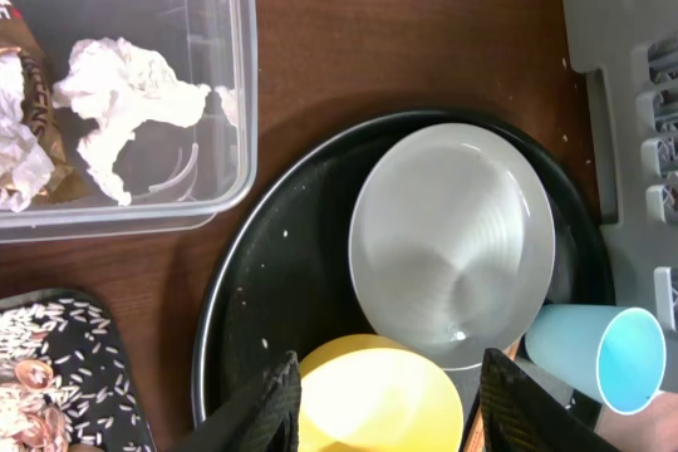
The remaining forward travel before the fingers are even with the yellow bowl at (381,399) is 0.13 meters.
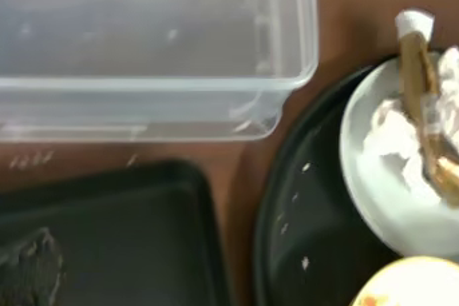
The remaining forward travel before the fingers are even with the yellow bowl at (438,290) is 0.14 meters.
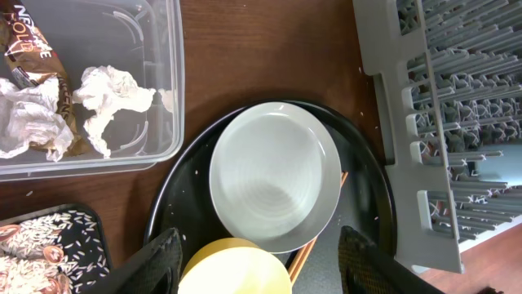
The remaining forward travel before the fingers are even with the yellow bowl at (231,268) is 0.12 meters.
